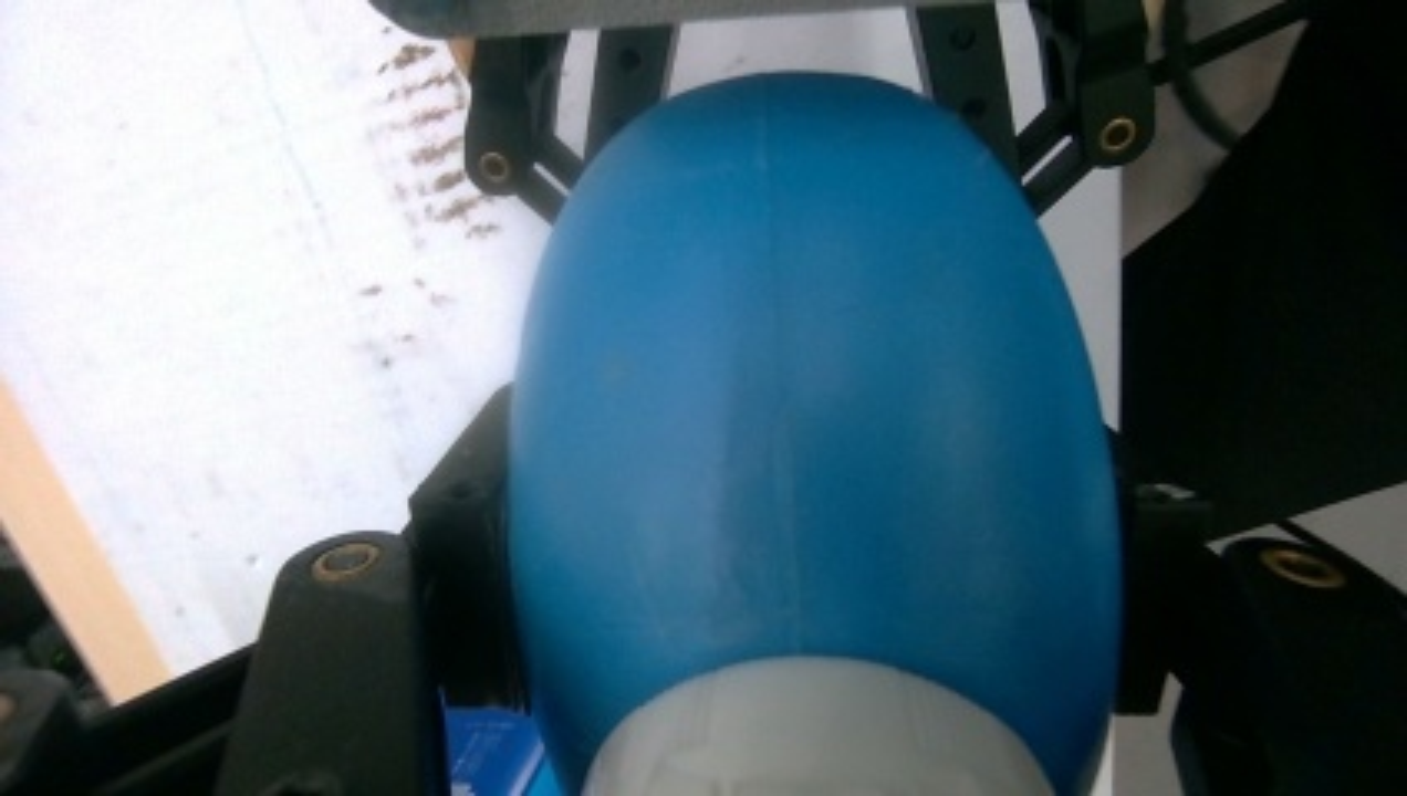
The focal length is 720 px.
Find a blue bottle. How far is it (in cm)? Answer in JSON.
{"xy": [811, 412], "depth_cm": 6.5}
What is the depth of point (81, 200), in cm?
30.4
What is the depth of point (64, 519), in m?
0.386
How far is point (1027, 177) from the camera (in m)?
0.119
